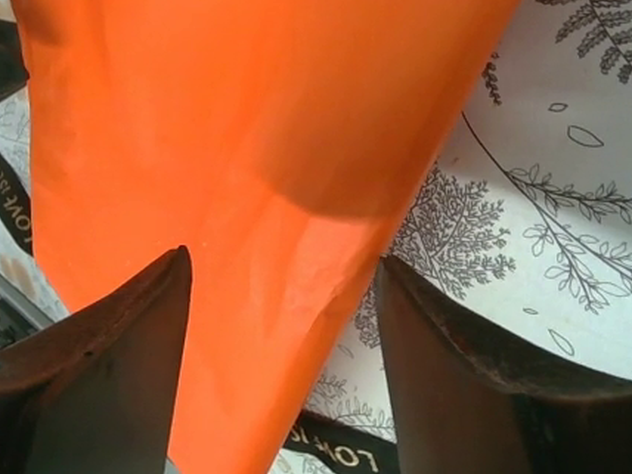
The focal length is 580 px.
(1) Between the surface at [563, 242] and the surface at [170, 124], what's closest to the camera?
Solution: The surface at [563, 242].
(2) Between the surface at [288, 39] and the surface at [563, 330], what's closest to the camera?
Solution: The surface at [288, 39].
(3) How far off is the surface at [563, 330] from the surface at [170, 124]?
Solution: 13.1 centimetres.
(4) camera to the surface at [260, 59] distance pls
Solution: 14.6 centimetres.
